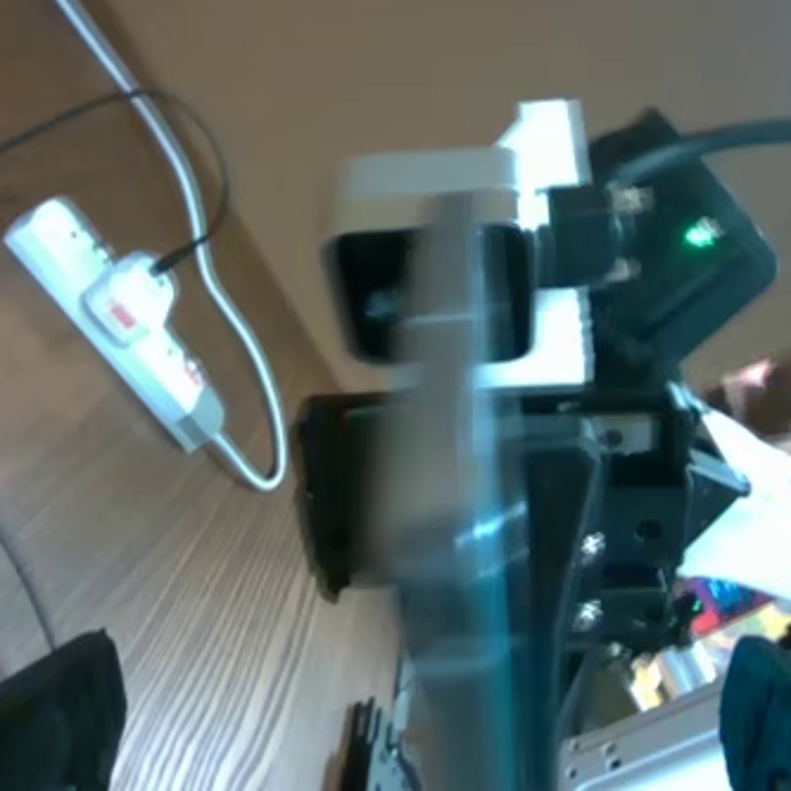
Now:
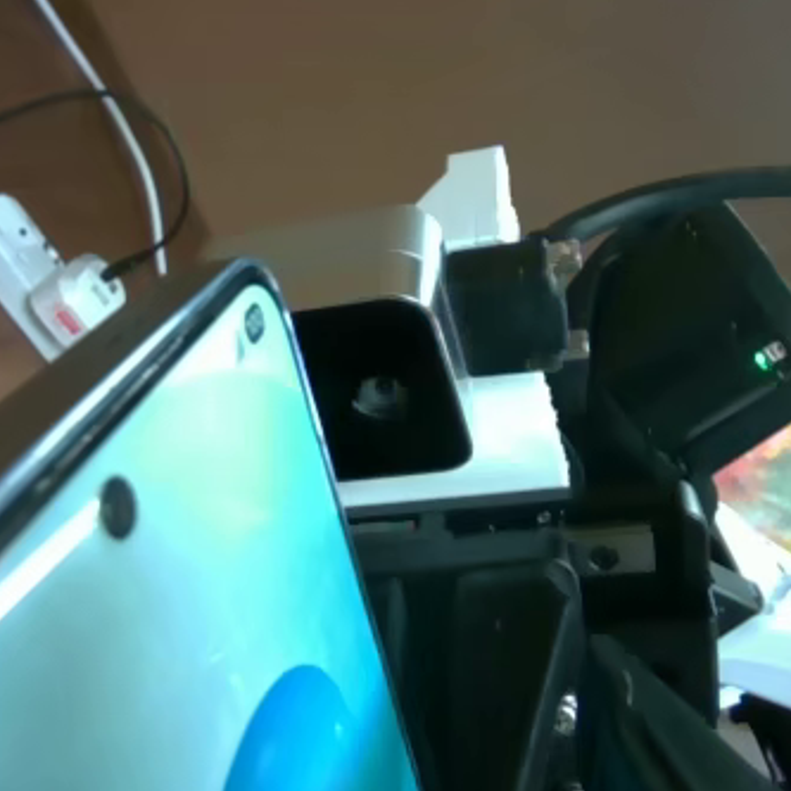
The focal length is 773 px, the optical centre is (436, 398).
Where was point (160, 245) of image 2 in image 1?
[200, 241]
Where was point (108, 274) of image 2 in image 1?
[155, 270]
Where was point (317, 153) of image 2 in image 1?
[345, 142]
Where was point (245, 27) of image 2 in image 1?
[268, 24]
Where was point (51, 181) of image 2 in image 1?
[95, 185]
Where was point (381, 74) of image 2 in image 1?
[403, 60]
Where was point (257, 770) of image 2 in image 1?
moved
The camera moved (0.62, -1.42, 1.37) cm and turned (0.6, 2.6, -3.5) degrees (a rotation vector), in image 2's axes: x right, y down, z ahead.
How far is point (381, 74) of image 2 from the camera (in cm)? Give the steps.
Same point in image 1: (403, 60)
Lens distortion: small
Without the rotation = (403, 60) rotated by (-0.6, -2.6, 3.5) degrees = (388, 66)
Disparity in y = 66 − 74 = -8 px, too small to triangulate
Depth by eye ≈ 79.6 cm
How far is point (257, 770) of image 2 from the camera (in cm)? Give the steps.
Same point in image 1: it moved, so can't triangulate
Depth by eye ≈ 6.4 cm
